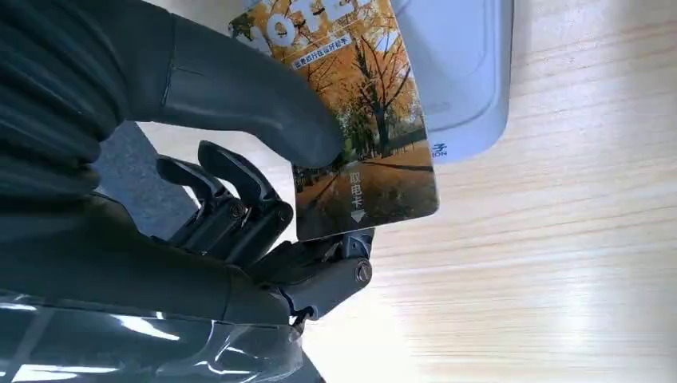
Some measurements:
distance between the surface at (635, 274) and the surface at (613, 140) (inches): 3.3
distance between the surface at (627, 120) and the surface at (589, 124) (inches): 0.5
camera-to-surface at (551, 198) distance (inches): 6.3
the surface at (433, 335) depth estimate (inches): 9.6
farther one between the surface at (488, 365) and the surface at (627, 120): surface at (488, 365)
